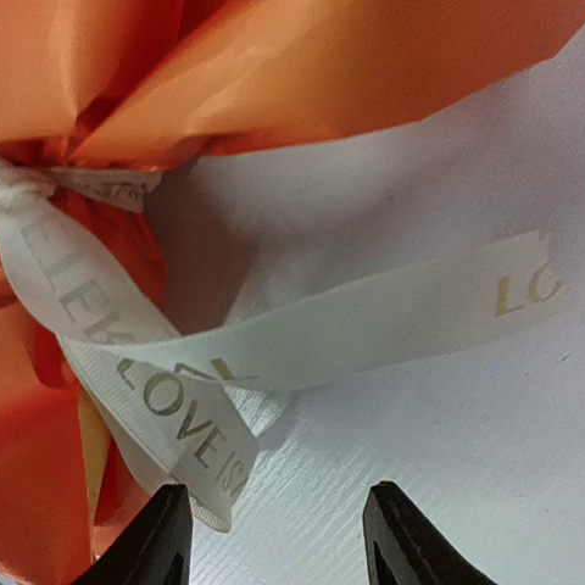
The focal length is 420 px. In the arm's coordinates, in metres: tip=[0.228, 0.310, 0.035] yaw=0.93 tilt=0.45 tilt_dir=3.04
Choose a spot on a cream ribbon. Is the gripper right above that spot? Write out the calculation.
Cream ribbon: pixel (154, 380)
Going straight down, the gripper lands at: (312, 439)
Error right in the picture: about -0.027 m
Error up in the picture: about 0.032 m
Picture right, in the arm's axes = (cos(yaw), sin(yaw)) = (cos(0.93), sin(0.93)) = (0.598, 0.802)
Picture up, in the arm's axes = (-sin(yaw), cos(yaw)) = (-0.802, 0.598)
Move = error right * picture right + error up * picture up = -0.027 * (0.598, 0.802) + 0.032 * (-0.802, 0.598) = (-0.042, -0.003) m
Goal = tip + move = (0.228, 0.310) + (-0.042, -0.003) = (0.186, 0.307) m
Length of the move = sqrt((-0.042)^2 + (-0.003)^2) = 0.042 m
Lined up (within 0.02 m)? 0.042 >= 0.02, so no
